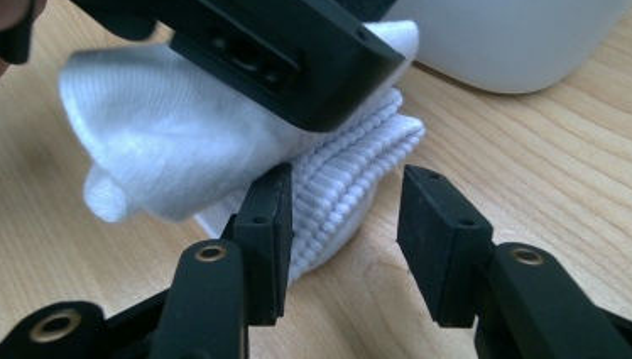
Is the white knitted cloth located at x=213, y=139 at a shallower depth than pixel x=183, y=244? Not visible? Then just say n/a.
Yes.

